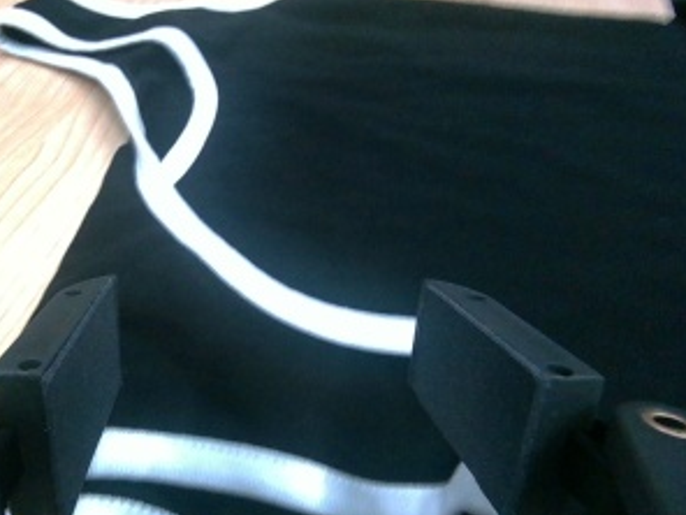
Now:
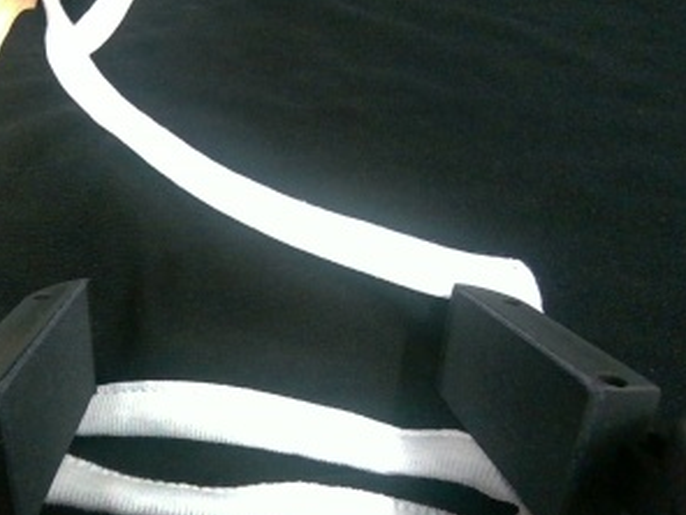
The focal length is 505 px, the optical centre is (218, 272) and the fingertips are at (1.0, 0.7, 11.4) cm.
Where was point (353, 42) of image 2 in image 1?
[397, 165]
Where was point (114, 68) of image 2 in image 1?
[193, 194]
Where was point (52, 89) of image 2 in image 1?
[142, 214]
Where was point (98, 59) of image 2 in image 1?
[180, 187]
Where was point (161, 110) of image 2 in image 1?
[231, 229]
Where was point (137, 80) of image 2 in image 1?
[212, 203]
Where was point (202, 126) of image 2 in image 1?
[265, 242]
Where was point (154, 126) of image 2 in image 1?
[223, 243]
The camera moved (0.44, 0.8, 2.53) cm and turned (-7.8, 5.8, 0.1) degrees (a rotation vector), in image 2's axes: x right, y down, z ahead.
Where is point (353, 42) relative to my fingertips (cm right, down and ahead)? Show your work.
Match in image 1: (397, 165)
Lens distortion: small
Corrected for the turn = (397, 165) rotated by (7.8, -5.8, -0.1) degrees = (347, 95)
Parallax in y = 95 − 42 = 53 px
Pixels from centre = 95 − 272 = -177 px
Depth = (focal length × move down − pixels from centre × move ahead) / parallax = (505 × 0.8 − (-177) × 2.53) / 53 = (404 − (-447.81)) / 53 = 851.81 / 53 = 16.1 cm
Right of the camera = (x − centre x) × depth / focal length = (353 − 218) × 16.1 / 505 = 4.3 cm
Down from the camera = (y − centre y) × depth / focal length = (42 − 272) × 16.1 / 505 = -7.3 cm
From the fingertips = (right, down, depth) − fingertips = (4.3, -7.3, 16.1) − (1.0, 0.7, 11.4) = (3.3, -8.0, 4.7) cm
Between the fingers? no
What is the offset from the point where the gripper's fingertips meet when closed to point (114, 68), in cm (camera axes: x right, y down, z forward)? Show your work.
Match in image 1: (193, 194)
Lens distortion: small
Corrected for the turn = (193, 194) rotated by (7.8, -5.8, -0.1) degrees = (139, 120)
Parallax in y = 120 − 68 = 52 px
Pixels from centre = 120 − 272 = -152 px
Depth = (focal length × move down − pixels from centre × move ahead) / parallax = (505 × 0.8 − (-152) × 2.53) / 52 = (404 − (-384.56)) / 52 = 788.56 / 52 = 15.2 cm
Right of the camera = (x − centre x) × depth / focal length = (114 − 218) × 15.2 / 505 = -3.1 cm
Down from the camera = (y − centre y) × depth / focal length = (68 − 272) × 15.2 / 505 = -6.1 cm
From the fingertips = (right, down, depth) − fingertips = (-3.1, -6.1, 15.2) − (1.0, 0.7, 11.4) = (-4.1, -6.8, 3.8) cm
Between the fingers? no
